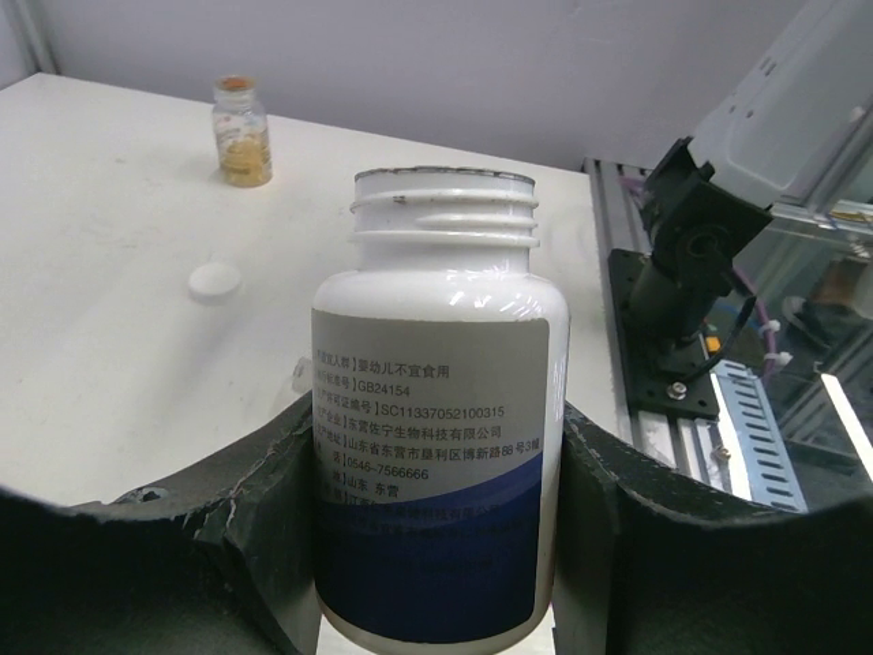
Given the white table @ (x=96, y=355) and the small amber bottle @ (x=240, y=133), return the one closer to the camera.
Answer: The white table.
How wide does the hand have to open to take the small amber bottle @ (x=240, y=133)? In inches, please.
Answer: Roughly 2.0 in.
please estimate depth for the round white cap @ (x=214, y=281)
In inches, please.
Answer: Roughly 17.1 in.
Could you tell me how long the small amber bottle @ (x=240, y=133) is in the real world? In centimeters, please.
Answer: Roughly 10.2 cm.
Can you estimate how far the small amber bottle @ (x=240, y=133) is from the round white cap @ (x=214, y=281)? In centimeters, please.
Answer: Roughly 16.5 cm.
